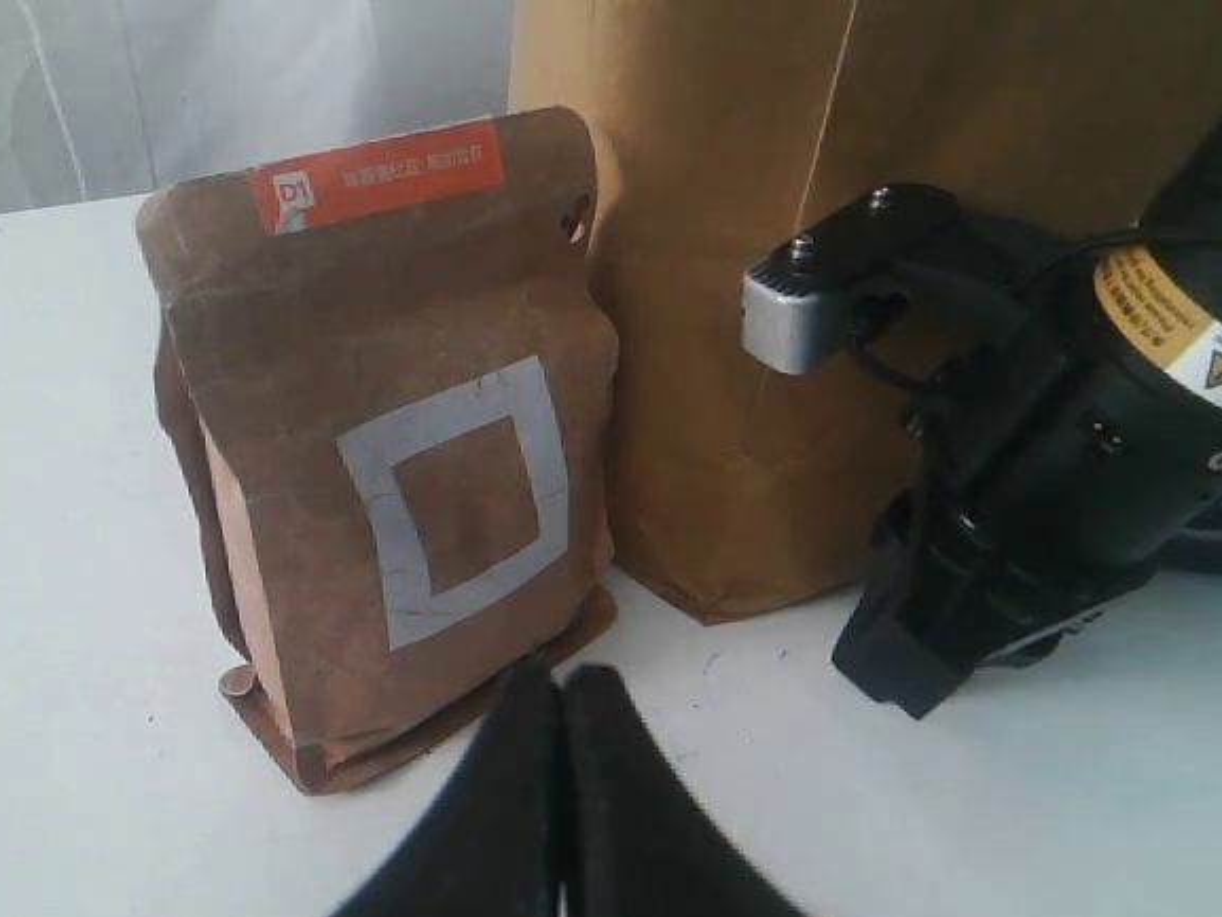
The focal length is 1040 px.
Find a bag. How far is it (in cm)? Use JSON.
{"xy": [388, 358], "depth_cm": 24.8}
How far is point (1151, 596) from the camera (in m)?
0.367
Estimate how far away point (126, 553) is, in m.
0.370
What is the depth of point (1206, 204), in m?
0.208
